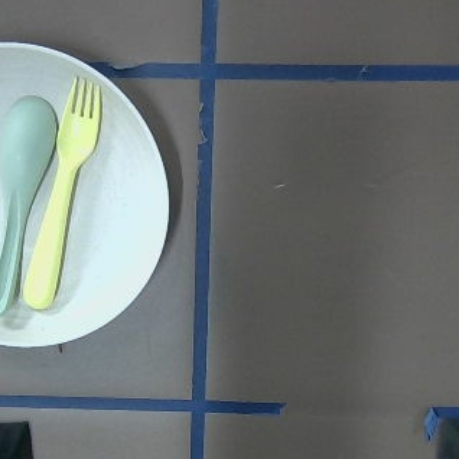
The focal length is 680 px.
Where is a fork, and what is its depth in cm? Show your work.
Location: (78, 132)
Edges: (34, 307), (90, 83)
Size in the image = √((90 - 34)² + (307 - 83)²) = 231 px
Actual size ≈ 15.7 cm
Depth = focal length · actual size / size in the image = 680 · 15.7 / 231 = 46.2 cm
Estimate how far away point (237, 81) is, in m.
0.44
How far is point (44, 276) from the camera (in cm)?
46.5
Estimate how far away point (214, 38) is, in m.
0.43
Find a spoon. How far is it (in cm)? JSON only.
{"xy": [31, 124], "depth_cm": 44.2}
